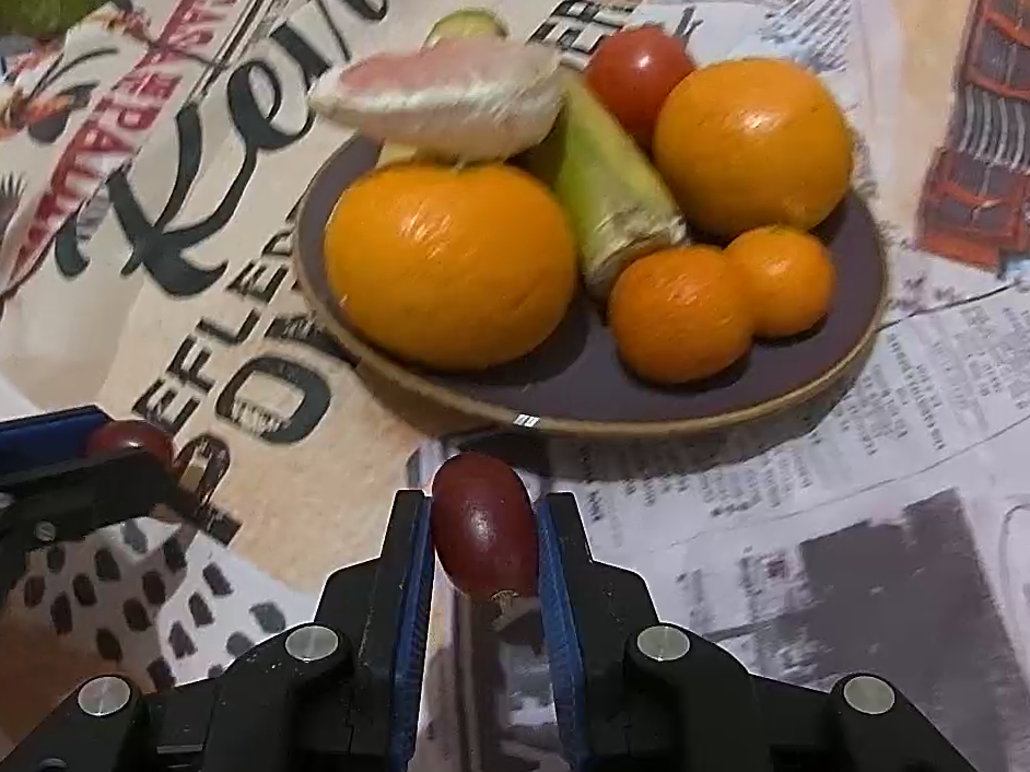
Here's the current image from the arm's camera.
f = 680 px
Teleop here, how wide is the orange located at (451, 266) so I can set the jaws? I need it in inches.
Looks like 2.4 in.
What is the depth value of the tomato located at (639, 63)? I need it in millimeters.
Maybe 226 mm.
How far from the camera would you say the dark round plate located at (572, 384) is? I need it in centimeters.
About 17.2 cm.
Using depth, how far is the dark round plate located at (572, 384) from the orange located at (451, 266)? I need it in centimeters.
About 4.6 cm.
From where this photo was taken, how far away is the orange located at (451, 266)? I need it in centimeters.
It's about 15.1 cm away.
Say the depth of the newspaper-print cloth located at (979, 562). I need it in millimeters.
Somewhere near 134 mm.
